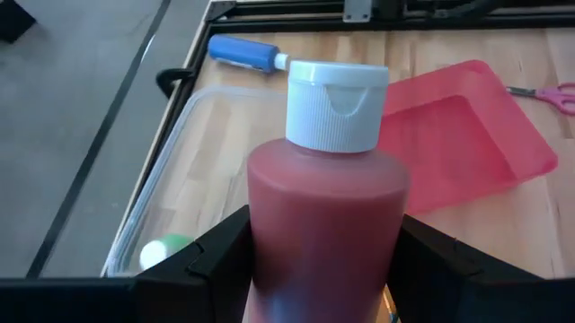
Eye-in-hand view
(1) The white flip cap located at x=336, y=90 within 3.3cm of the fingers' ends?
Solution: no
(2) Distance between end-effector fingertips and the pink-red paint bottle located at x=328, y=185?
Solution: The pink-red paint bottle located at x=328, y=185 is located 1.6in from the end effector's fingertips.
